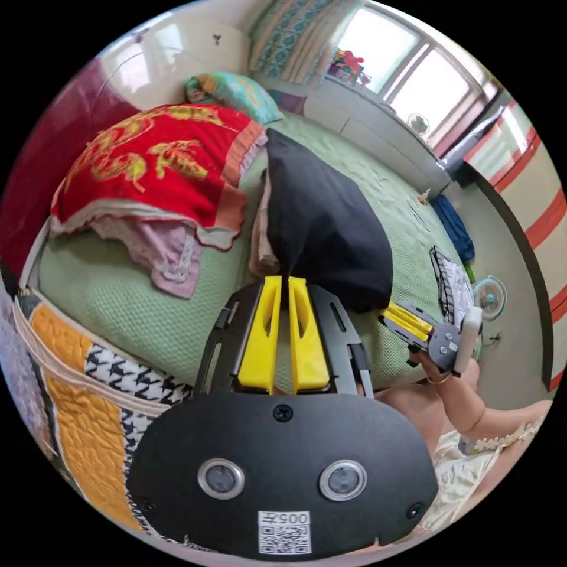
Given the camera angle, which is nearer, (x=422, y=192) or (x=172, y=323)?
(x=172, y=323)

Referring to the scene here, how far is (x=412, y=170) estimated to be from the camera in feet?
3.92

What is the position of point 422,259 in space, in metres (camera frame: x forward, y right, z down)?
(0.585, 0.611, -0.118)

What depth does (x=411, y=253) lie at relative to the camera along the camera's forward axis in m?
0.55

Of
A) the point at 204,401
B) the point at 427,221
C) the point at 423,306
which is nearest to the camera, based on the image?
the point at 204,401

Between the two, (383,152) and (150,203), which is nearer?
(150,203)

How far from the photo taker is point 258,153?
0.43m

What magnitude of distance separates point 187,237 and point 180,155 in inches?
6.28

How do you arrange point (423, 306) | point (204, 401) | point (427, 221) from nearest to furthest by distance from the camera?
point (204, 401) < point (423, 306) < point (427, 221)

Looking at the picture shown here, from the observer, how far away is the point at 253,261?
0.26 m

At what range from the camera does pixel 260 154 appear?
0.45 metres

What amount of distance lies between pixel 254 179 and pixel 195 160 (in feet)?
0.58

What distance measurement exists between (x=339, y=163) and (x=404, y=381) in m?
0.95

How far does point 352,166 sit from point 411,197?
0.79 metres

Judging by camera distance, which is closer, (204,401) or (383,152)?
(204,401)

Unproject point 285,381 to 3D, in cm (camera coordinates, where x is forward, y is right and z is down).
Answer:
(24.7, 0.0, 15.7)

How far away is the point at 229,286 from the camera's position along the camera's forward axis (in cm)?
25.7

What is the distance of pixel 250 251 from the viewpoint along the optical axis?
29.5cm

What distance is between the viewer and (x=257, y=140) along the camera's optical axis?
1.343ft

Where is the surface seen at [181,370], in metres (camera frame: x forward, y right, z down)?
(0.191, -0.149, 0.120)

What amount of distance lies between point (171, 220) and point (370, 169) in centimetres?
117.9

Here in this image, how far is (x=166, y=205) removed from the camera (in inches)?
7.70

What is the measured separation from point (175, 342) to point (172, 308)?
4.8 centimetres
